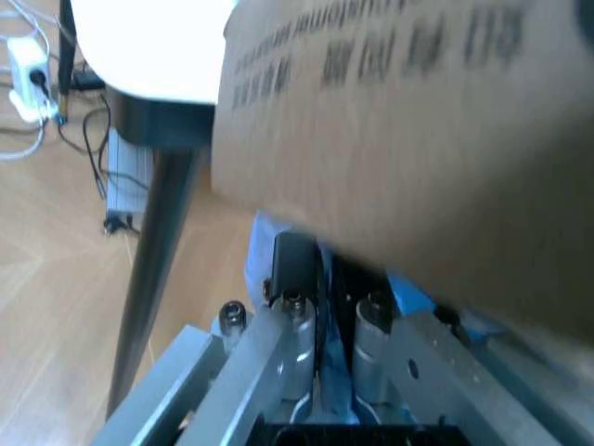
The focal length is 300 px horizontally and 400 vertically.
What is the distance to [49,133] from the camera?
93.5 cm

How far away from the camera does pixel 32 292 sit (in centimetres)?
74.2

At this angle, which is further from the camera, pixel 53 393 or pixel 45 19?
pixel 45 19

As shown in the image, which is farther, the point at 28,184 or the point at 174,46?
the point at 28,184

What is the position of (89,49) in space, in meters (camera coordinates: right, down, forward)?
(-0.112, -0.071, 0.162)

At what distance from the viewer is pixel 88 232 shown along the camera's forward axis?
2.836ft

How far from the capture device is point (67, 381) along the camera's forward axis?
699mm

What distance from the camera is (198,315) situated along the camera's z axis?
0.918m

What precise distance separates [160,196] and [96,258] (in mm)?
667

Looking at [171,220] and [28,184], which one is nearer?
[171,220]

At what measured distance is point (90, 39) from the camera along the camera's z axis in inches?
6.41

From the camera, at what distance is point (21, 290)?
0.733 meters

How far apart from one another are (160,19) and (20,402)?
790 millimetres

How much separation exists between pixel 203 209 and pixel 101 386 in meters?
0.517

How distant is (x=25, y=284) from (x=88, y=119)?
475 millimetres

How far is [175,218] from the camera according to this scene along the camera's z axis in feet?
1.149

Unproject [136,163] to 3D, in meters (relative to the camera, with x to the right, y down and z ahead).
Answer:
(-0.521, -0.148, 0.985)

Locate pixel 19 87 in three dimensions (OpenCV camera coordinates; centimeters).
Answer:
(-80.9, -29.9, 87.7)

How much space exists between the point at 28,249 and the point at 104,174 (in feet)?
0.865

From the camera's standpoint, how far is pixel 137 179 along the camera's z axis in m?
0.961

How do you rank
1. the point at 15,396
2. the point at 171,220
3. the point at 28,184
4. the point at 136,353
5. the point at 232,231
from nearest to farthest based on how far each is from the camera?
the point at 171,220, the point at 136,353, the point at 15,396, the point at 28,184, the point at 232,231

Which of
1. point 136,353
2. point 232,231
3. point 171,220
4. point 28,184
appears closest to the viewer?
point 171,220

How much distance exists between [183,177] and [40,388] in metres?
0.659
